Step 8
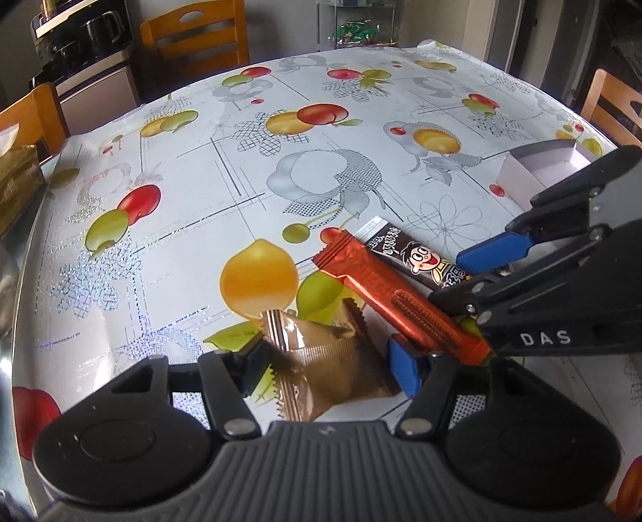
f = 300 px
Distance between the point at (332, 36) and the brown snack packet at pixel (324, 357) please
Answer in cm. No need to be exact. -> 145 centimetres
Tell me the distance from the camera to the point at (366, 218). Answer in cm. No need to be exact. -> 23 centimetres
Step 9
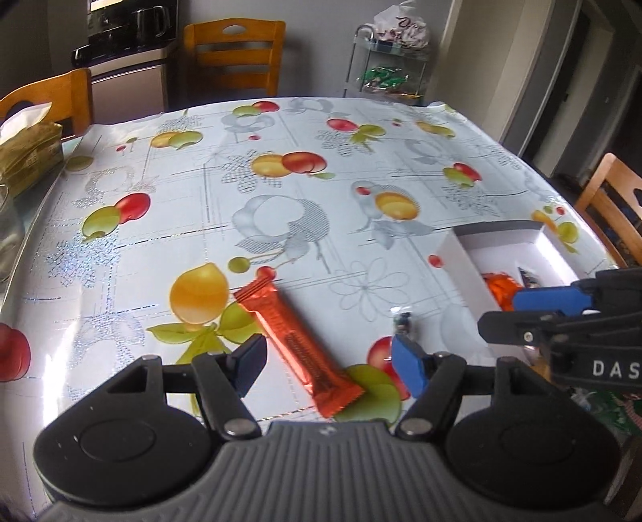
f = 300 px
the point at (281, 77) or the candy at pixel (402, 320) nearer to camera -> The candy at pixel (402, 320)
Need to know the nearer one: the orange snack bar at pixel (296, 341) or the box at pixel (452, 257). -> The orange snack bar
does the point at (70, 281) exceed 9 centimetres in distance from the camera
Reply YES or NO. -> YES
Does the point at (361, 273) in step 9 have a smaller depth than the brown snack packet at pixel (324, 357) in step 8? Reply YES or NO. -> NO
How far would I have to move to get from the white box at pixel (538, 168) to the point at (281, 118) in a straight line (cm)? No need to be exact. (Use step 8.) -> 31 centimetres
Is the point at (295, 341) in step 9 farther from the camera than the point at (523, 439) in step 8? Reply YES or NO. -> YES
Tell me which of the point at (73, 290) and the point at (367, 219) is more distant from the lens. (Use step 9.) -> The point at (367, 219)
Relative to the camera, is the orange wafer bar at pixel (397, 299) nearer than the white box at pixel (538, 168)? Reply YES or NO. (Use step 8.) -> YES
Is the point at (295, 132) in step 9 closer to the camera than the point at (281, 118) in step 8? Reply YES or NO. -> NO
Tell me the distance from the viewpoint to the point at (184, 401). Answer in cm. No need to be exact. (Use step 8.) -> 14 centimetres
